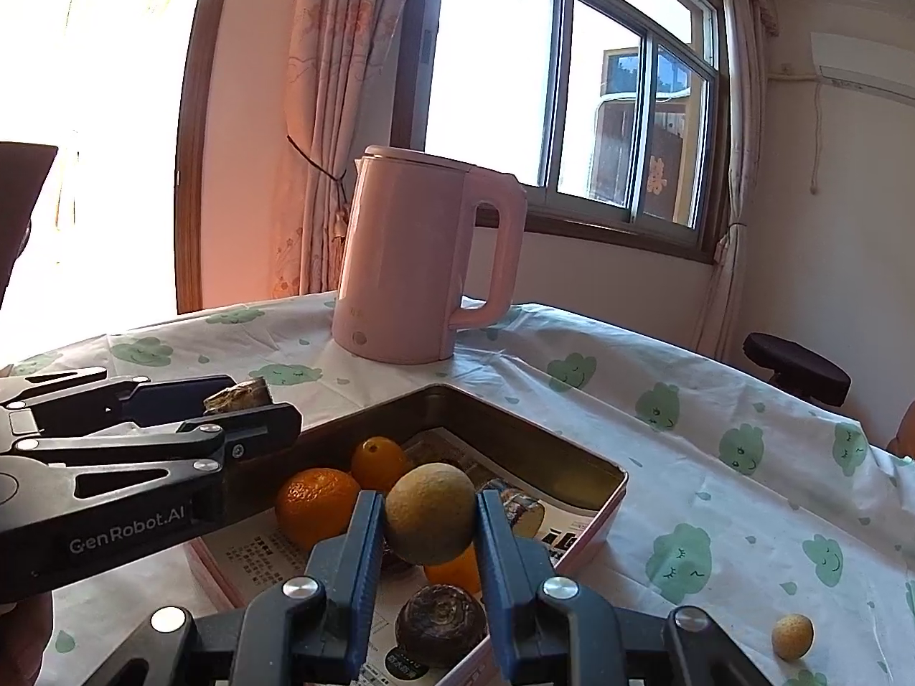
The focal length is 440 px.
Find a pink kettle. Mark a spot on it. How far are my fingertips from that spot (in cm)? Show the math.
Where the fingertips would meet: at (427, 511), depth ≈ 12.9 cm
Pink kettle: at (401, 311), depth ≈ 43.5 cm
Ahead = object depth − fingertip depth = 43.5 − 12.9 = 30.6 cm
Right of the fingertips ≈ -2.4 cm
Down from the fingertips ≈ -11.4 cm
Straight-line distance = √(ahead² + right² + down²) = √(30.6² + (-2.4)² + (-11.4)²) = 32.7 cm
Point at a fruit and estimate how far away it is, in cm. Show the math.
Position in the image: (428, 509)
Edge pixels: (430, 463), (430, 565)
Apparent span = 565 − 463 = 102 px
Physical span ≈ 2.7 cm
Depth = focal length × physical span / apparent span = 440 × 2.7 / 102 = 11.6 cm
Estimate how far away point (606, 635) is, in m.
0.062
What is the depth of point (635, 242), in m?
1.583
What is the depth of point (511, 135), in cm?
127.6
